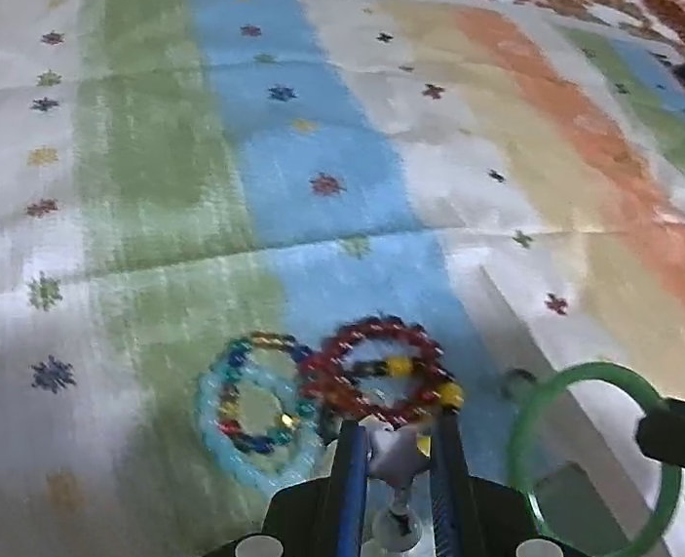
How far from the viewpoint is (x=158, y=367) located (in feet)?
0.968

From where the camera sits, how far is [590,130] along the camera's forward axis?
578 mm

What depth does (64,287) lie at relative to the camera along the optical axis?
0.307 meters

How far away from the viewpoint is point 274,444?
0.286 meters

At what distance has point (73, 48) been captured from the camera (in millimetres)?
453

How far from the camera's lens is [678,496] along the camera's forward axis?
0.188m

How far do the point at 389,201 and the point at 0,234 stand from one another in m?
0.259

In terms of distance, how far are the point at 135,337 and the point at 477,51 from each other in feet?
1.667

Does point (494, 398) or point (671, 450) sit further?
point (494, 398)

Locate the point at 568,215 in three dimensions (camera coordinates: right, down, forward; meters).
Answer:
(0.186, -0.053, 0.468)

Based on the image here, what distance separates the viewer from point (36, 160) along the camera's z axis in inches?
14.16

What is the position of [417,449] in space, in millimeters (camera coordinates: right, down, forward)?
(14, 33, 113)

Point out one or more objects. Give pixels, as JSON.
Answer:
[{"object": "red bead bracelet", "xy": [384, 369]}, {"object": "light-blue bead bracelet", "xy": [255, 422]}]

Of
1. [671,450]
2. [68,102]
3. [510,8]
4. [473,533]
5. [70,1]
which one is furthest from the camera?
[510,8]

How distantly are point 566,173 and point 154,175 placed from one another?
1.137 feet

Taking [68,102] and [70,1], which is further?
[70,1]

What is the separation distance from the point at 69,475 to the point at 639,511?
0.291 metres

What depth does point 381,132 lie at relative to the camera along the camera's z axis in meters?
0.465
